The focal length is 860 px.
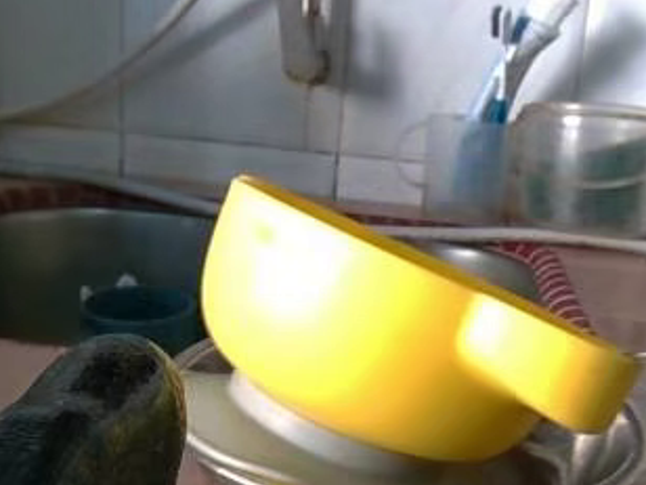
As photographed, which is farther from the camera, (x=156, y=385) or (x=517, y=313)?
(x=517, y=313)

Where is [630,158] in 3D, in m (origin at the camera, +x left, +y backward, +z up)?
(-0.217, -0.585, 0.059)

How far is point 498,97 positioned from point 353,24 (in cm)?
14.8

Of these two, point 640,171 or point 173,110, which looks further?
point 173,110

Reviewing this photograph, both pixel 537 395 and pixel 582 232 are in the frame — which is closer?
pixel 537 395

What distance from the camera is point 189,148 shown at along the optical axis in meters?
0.758

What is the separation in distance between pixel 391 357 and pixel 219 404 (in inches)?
2.15

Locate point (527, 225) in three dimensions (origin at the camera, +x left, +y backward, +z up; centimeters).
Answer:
(-15.4, -62.9, 1.3)

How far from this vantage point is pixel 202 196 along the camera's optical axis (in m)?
0.698

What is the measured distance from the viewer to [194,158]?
759mm

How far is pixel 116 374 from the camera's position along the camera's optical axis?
89 millimetres

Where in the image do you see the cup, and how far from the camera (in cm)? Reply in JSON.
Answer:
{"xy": [382, 320], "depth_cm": 19.7}

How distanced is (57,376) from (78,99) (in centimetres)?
71.5

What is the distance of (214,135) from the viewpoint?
0.753 metres

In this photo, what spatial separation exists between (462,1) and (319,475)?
56.5cm

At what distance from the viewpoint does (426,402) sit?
0.199m

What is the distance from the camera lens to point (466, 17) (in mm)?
701

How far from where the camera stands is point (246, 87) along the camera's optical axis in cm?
74.0
